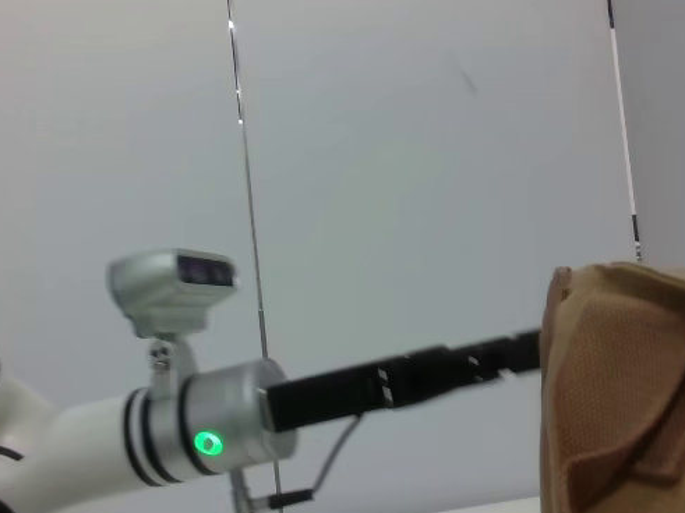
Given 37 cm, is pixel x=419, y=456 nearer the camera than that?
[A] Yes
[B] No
B

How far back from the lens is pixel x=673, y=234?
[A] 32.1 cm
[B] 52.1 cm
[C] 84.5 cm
C

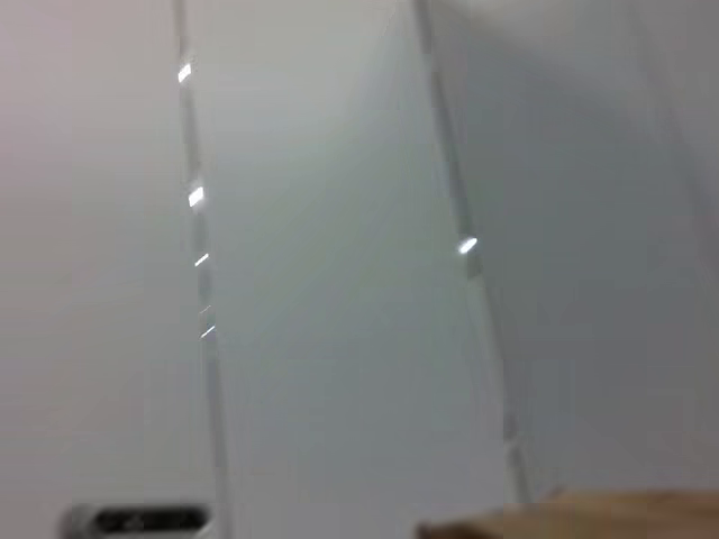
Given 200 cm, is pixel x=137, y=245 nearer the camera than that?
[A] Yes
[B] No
A

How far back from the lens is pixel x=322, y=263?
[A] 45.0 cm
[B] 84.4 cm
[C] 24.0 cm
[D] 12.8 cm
B

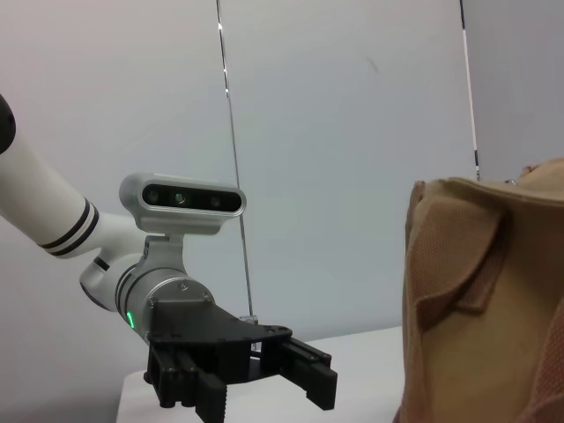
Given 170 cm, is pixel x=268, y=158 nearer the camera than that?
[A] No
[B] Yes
B

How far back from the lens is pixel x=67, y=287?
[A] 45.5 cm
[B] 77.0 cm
B

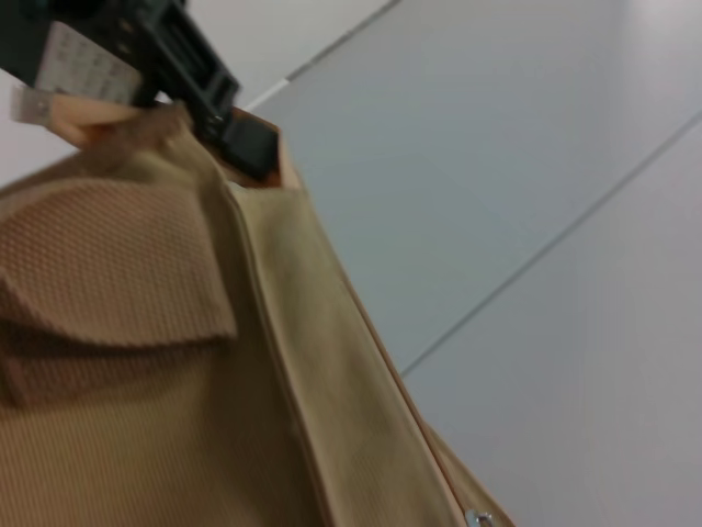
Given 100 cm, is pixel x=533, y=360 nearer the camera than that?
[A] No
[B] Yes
B

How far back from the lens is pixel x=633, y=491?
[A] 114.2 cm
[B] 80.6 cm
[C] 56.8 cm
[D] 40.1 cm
D

